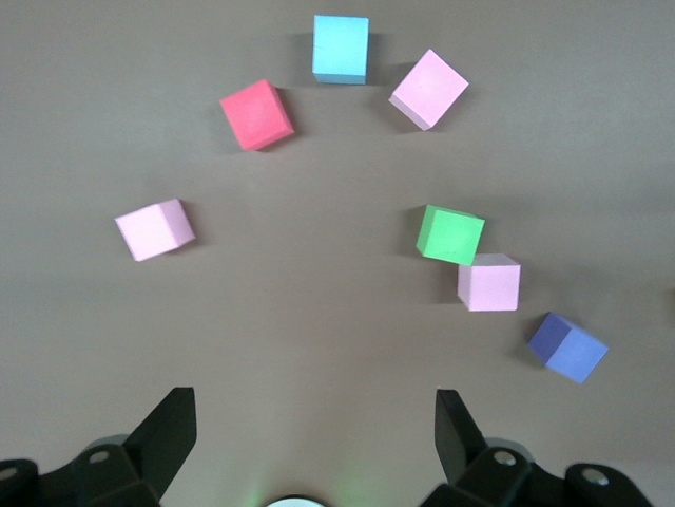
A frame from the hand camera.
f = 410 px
How far is it, along the gripper's heading, from the fingertips to the pink block seen at (x=429, y=89)?
A. 21.2 inches B. 12.8 inches
B
Quick one: gripper-relative move to the pink cube seen at (x=153, y=229), all three components?
A. 9.0 inches to the right, then 2.6 inches up, then 14.2 inches forward B. 9.0 inches to the left, then 2.6 inches up, then 14.2 inches forward C. 9.0 inches to the right, then 2.6 inches down, then 14.2 inches forward D. 9.0 inches to the left, then 2.6 inches down, then 14.2 inches forward
B
I need to know whether the green block seen at (x=448, y=238) is less than 30 inches from the hand's fingertips.
A. No B. Yes
B
I'm trying to aim at the pink block seen at (x=429, y=89) — tell me the sideways and up/down shift.
A. 4.4 inches to the left, then 9.0 inches up B. 4.4 inches to the right, then 9.0 inches down C. 4.4 inches to the left, then 9.0 inches down D. 4.4 inches to the right, then 9.0 inches up
D
